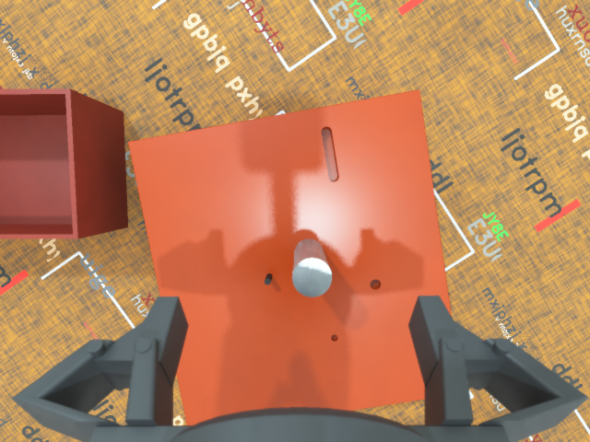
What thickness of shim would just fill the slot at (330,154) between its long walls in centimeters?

0.7 cm

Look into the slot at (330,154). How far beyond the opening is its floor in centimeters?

1.0 cm

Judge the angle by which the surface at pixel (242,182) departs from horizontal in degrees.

0 deg

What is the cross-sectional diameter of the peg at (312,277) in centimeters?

1.9 cm

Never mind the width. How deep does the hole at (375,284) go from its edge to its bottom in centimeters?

0.6 cm

